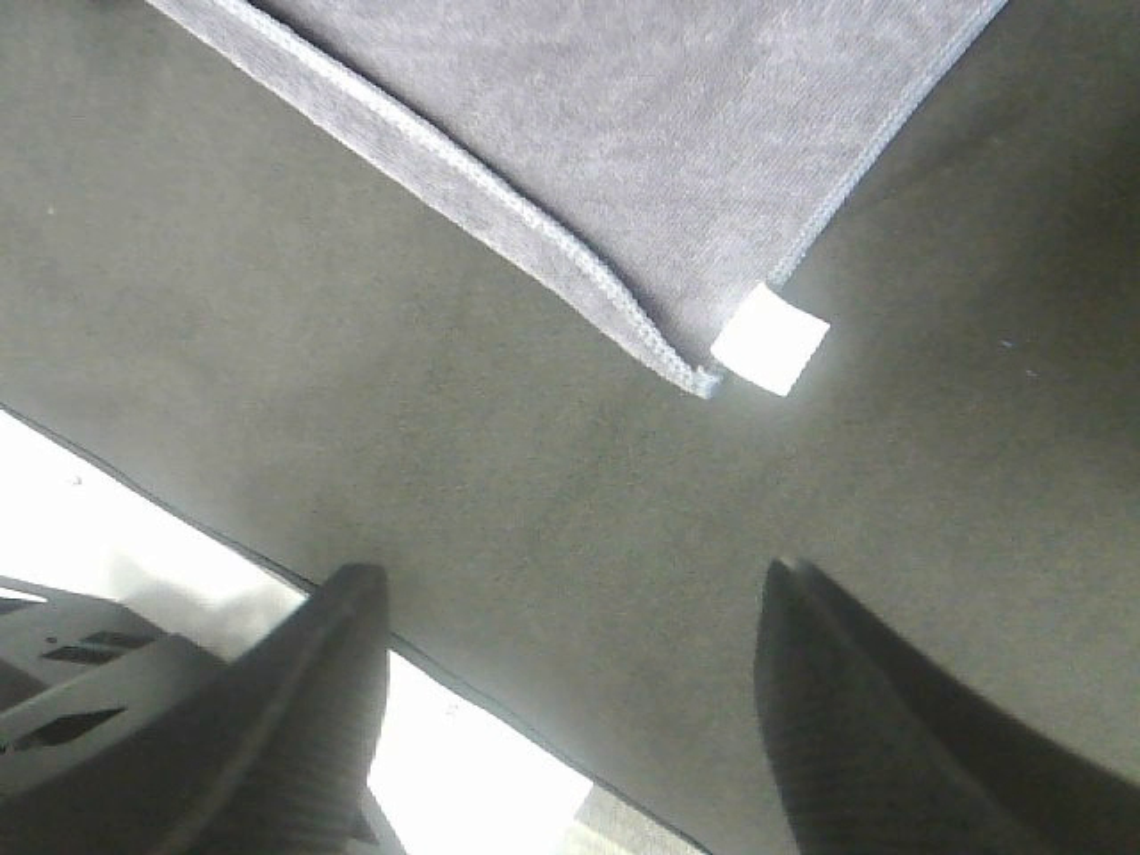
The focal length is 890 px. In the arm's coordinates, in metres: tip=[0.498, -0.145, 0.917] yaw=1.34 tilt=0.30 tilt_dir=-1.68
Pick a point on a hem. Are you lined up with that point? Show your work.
Hem: at (556, 246)
Where the gripper would land: (719, 295)
Error right in the picture: about -0.050 m
Error up in the picture: about 0.011 m
Picture right, in the arm's axes = (cos(yaw), sin(yaw)) = (cos(1.34), sin(1.34)) = (0.229, 0.973)
Picture up, in the arm's axes = (-sin(yaw), cos(yaw)) = (-0.973, 0.229)
Move = error right * picture right + error up * picture up = -0.050 * (0.229, 0.973) + 0.011 * (-0.973, 0.229) = (-0.022, -0.046) m
Target = tip + move = (0.498, -0.145) + (-0.022, -0.046) = (0.476, -0.191) m
Length of the move = sqrt((-0.022)^2 + (-0.046)^2) = 0.051 m
Lined up (within 0.02 m)? 0.051 >= 0.02, so no
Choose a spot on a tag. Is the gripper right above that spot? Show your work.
Tag: at (770, 341)
Where the gripper would land: (719, 295)
Error right in the picture: about 0.016 m
Error up in the picture: about -0.013 m
Picture right, in the arm's axes = (cos(yaw), sin(yaw)) = (cos(1.34), sin(1.34)) = (0.229, 0.973)
Picture up, in the arm's axes = (-sin(yaw), cos(yaw)) = (-0.973, 0.229)
Move = error right * picture right + error up * picture up = 0.016 * (0.229, 0.973) + (-0.013) * (-0.973, 0.229) = (0.016, 0.013) m
Target = tip + move = (0.498, -0.145) + (0.016, 0.013) = (0.514, -0.132) m
Length of the move = sqrt(0.016^2 + 0.013^2) = 0.021 m
Lined up (within 0.02 m)? 0.021 >= 0.02, so no
